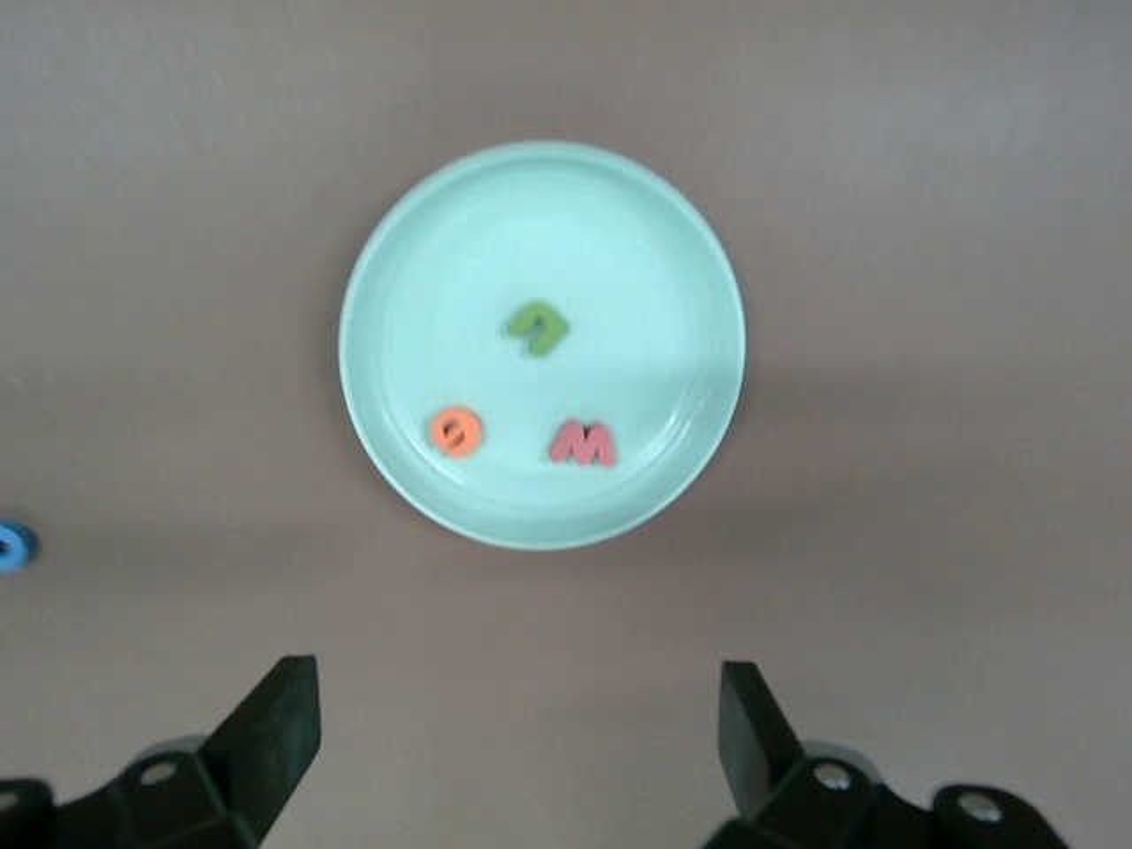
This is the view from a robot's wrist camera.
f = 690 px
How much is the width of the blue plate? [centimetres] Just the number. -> 19.7
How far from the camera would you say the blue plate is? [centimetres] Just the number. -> 33.3
